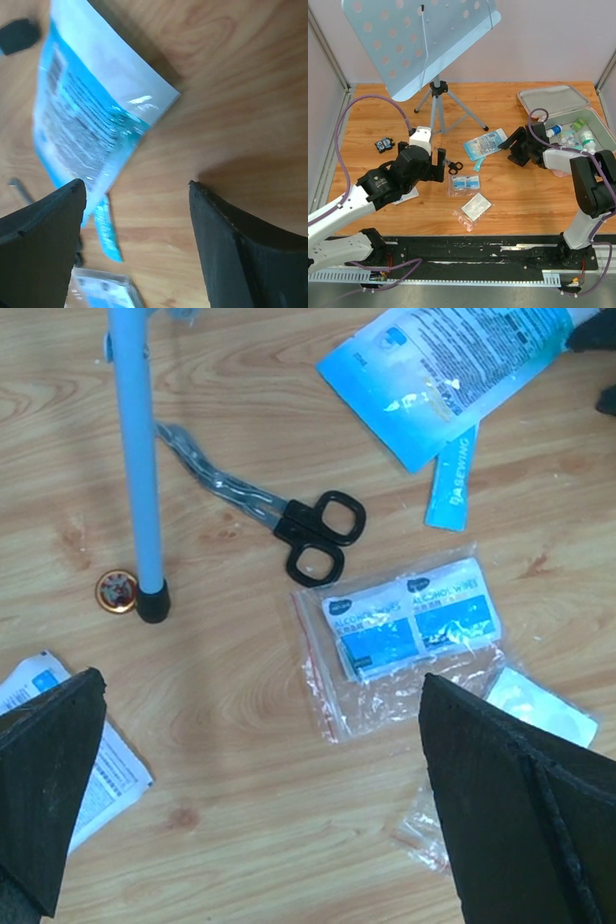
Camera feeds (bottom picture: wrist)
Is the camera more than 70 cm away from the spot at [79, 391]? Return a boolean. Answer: false
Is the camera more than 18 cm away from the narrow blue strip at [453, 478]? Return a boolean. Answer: true
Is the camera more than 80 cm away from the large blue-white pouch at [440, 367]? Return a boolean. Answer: false
